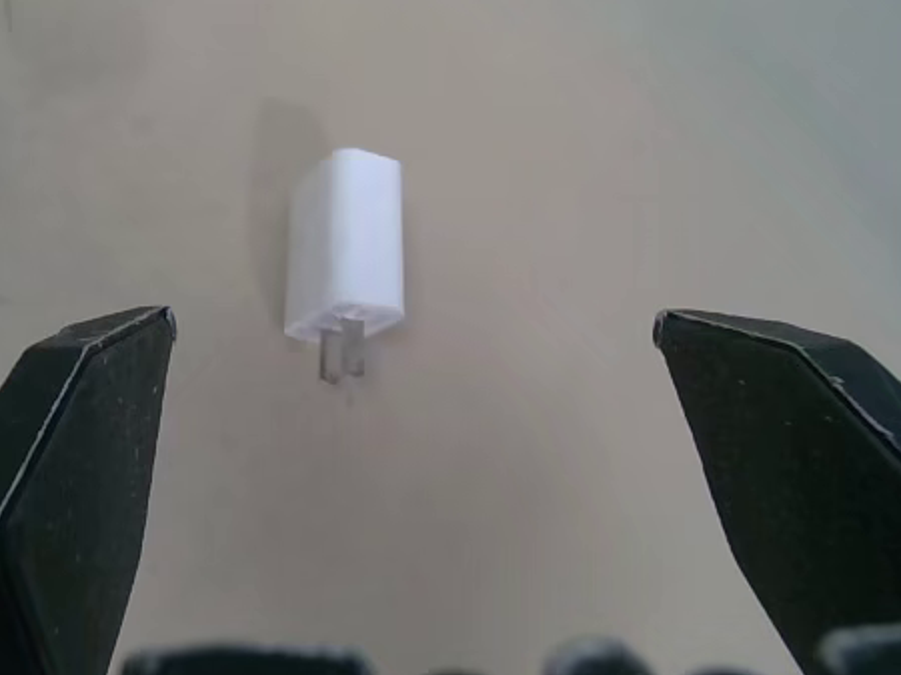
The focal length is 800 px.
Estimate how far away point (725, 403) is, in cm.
8.7
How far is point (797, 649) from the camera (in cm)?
7.4
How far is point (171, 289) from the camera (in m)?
0.23
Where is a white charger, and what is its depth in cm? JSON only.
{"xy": [347, 245], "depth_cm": 21.3}
